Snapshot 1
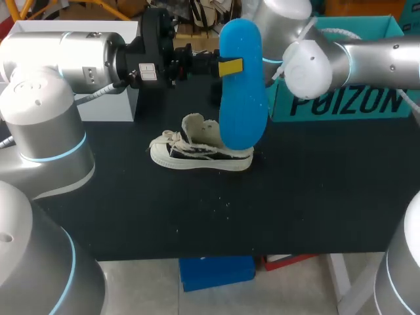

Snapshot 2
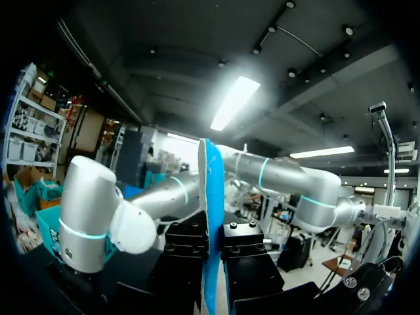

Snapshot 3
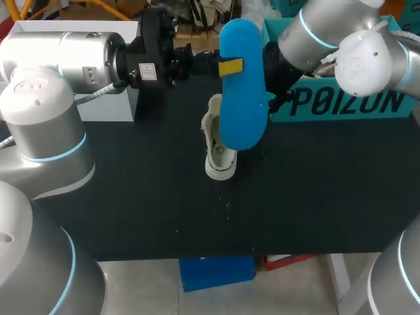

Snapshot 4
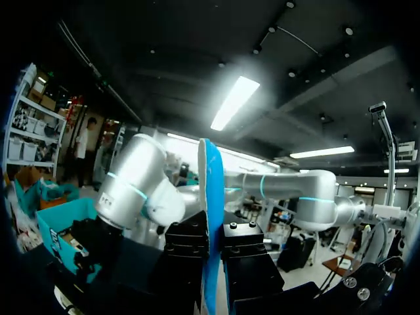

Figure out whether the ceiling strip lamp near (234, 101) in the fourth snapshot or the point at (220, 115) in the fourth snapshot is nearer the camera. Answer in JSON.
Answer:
{"result": "ceiling strip lamp near (234, 101) in the fourth snapshot"}
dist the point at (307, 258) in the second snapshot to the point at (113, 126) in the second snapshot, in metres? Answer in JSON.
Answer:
{"result_m": 5.67}
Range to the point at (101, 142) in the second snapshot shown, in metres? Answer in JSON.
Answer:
{"result_m": 3.14}
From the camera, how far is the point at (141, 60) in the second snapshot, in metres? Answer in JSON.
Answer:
{"result_m": 2.07}
